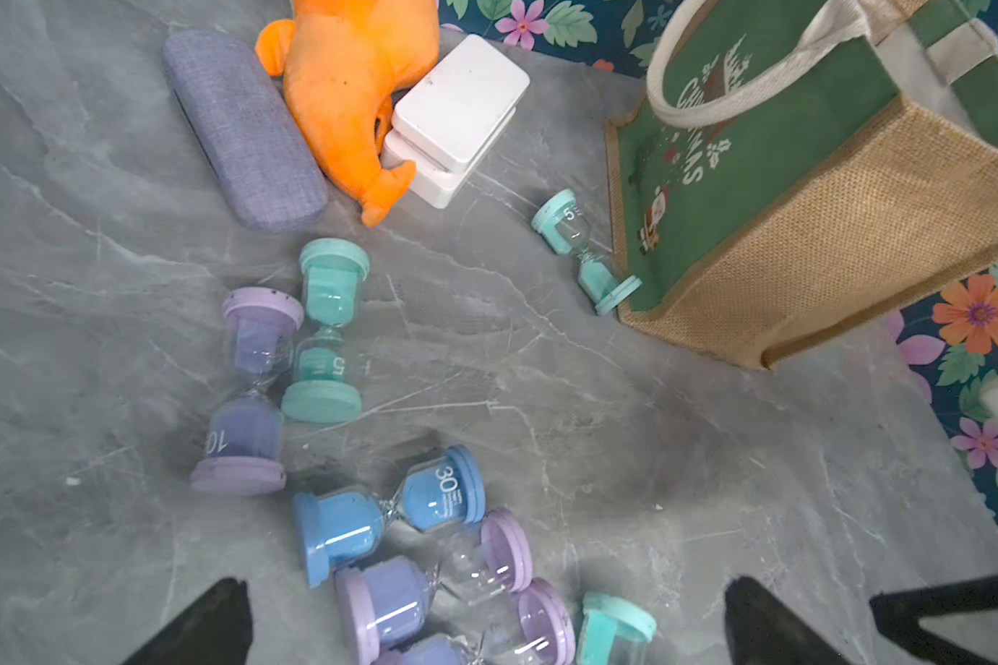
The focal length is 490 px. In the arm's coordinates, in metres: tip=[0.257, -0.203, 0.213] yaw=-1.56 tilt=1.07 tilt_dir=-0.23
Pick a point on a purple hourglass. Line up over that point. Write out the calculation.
Purple hourglass: at (248, 394)
Where the gripper would land: (351, 625)
Error right in the picture: about -0.068 m
Error up in the picture: about 0.100 m
Picture right, in the arm's axes = (cos(yaw), sin(yaw)) = (cos(-1.56), sin(-1.56)) = (0.011, -1.000)
Picture up, in the arm's axes = (-sin(yaw), cos(yaw)) = (1.000, 0.011)
Move = error right * picture right + error up * picture up = -0.068 * (0.011, -1.000) + 0.100 * (1.000, 0.011) = (0.099, 0.069) m
Goal = tip + move = (0.257, -0.203) + (0.099, 0.069) = (0.356, -0.134) m
Length of the move = sqrt(0.099^2 + 0.069^2) = 0.121 m
Lined up already (within 0.02 m)? 0.121 >= 0.02, so no
